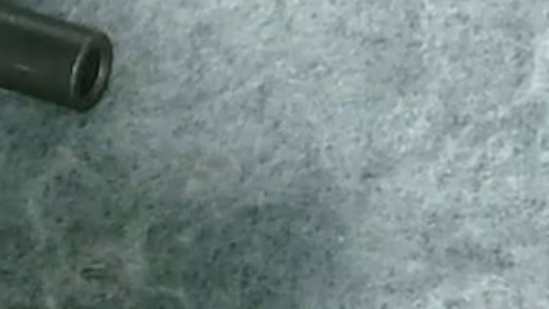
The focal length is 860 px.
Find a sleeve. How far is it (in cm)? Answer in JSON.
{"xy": [21, 48], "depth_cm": 18.0}
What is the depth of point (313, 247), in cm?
18.1
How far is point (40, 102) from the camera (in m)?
0.189
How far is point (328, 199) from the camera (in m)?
0.183
